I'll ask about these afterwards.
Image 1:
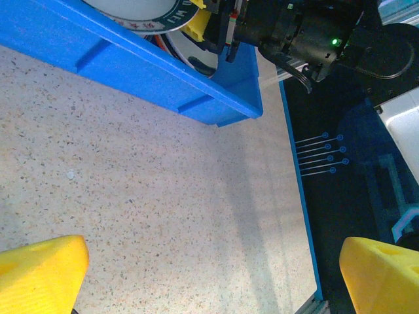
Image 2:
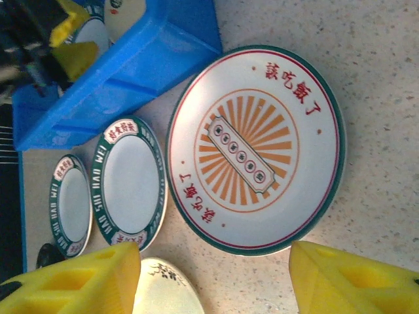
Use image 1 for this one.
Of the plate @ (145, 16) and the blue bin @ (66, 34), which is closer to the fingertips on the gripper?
The blue bin
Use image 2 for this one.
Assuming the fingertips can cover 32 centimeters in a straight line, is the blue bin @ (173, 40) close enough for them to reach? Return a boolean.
True
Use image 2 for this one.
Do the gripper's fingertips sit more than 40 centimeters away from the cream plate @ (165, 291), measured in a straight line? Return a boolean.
False
